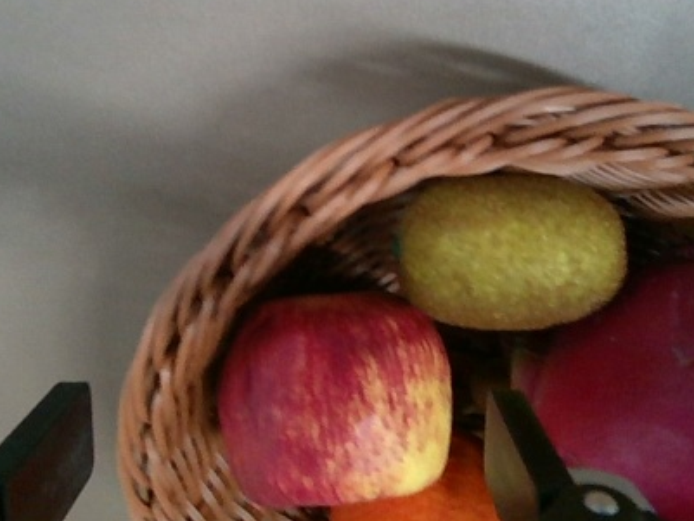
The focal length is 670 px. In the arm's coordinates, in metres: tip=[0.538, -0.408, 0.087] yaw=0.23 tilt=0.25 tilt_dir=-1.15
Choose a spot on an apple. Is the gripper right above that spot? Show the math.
Apple: pixel (333, 395)
Where the gripper would land: (291, 382)
Gap right in the image ≈ 0.011 m
Gap up in the image ≈ -0.003 m
Image right, in the arm's axes = (cos(yaw), sin(yaw)) = (cos(0.23), sin(0.23)) = (0.974, 0.228)
Image up, in the arm's axes = (-sin(yaw), cos(yaw)) = (-0.228, 0.974)
Move = gap right * image right + gap up * image up = 0.011 * (0.974, 0.228) + (-0.003) * (-0.228, 0.974) = (0.011, 0.000) m
Goal = tip + move = (0.538, -0.408) + (0.011, 0.000) = (0.549, -0.408) m
Length of the move = sqrt(0.011^2 + 0.000^2) = 0.011 m
Lined up (within 0.02 m)? 0.011 < 0.02, so yes
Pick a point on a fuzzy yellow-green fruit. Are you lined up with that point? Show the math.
Fuzzy yellow-green fruit: pixel (509, 251)
Where the gripper would land: (291, 382)
Gap right in the image ≈ 0.059 m
Gap up in the image ≈ 0.033 m
Image right, in the arm's axes = (cos(yaw), sin(yaw)) = (cos(0.23), sin(0.23)) = (0.974, 0.228)
Image up, in the arm's axes = (-sin(yaw), cos(yaw)) = (-0.228, 0.974)
Move = gap right * image right + gap up * image up = 0.059 * (0.974, 0.228) + 0.033 * (-0.228, 0.974) = (0.050, 0.046) m
Goal = tip + move = (0.538, -0.408) + (0.050, 0.046) = (0.588, -0.362) m
Length of the move = sqrt(0.050^2 + 0.046^2) = 0.068 m
Lined up (within 0.02 m)? 0.068 >= 0.02, so no
